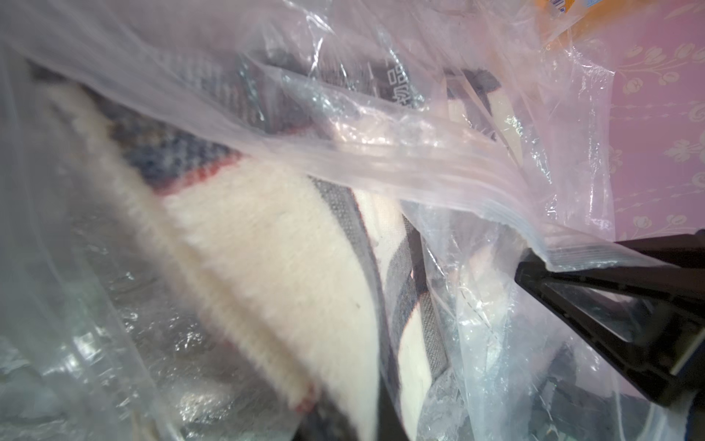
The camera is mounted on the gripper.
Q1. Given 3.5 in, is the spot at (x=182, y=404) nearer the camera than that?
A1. no

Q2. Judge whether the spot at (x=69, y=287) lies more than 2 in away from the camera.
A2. yes

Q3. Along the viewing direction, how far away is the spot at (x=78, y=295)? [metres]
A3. around 0.103 m

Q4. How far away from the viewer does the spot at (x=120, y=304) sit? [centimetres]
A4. around 11.1 cm

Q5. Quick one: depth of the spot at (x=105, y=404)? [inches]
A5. around 4.0 in

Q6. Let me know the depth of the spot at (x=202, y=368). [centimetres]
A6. around 12.1 cm

